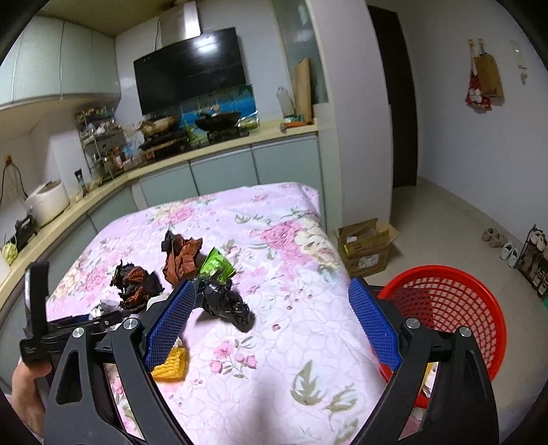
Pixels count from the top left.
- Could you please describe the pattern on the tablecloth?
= It has a floral pattern with pink flowers and leaves on a pale background.
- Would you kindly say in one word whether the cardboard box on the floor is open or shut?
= Open
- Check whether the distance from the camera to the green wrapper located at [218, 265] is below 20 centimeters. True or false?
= false
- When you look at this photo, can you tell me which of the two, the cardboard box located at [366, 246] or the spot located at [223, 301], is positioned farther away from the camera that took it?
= cardboard box
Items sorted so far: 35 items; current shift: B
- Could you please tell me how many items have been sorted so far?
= 35 items
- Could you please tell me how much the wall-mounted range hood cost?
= I'm sorry, but the photo can't show what the range hood cost.
